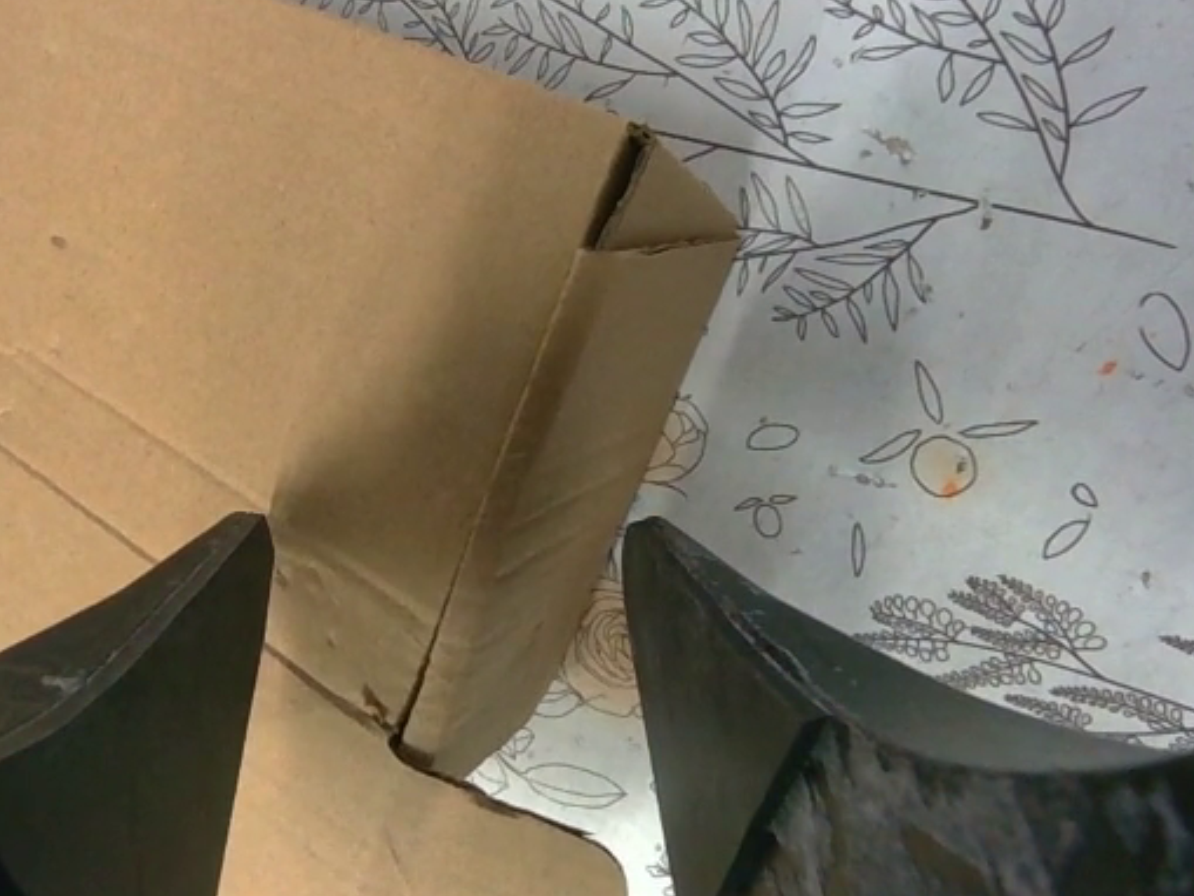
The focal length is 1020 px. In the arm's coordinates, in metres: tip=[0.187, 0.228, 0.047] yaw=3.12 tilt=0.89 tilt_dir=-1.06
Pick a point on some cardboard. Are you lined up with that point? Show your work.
Cardboard: pixel (231, 263)
Going straight down, the gripper lands at: (445, 535)
Error right in the picture: about -0.032 m
Error up in the picture: about 0.040 m
Picture right, in the arm's axes = (cos(yaw), sin(yaw)) = (cos(3.12), sin(3.12)) = (-1.000, 0.022)
Picture up, in the arm's axes = (-sin(yaw), cos(yaw)) = (-0.022, -1.000)
Move = error right * picture right + error up * picture up = -0.032 * (-1.000, 0.022) + 0.040 * (-0.022, -1.000) = (0.031, -0.041) m
New position = tip + move = (0.187, 0.228) + (0.031, -0.041) = (0.218, 0.187) m
Length of the move = sqrt(0.031^2 + (-0.041)^2) = 0.051 m
Lined up (within 0.02 m)? 0.051 >= 0.02, so no
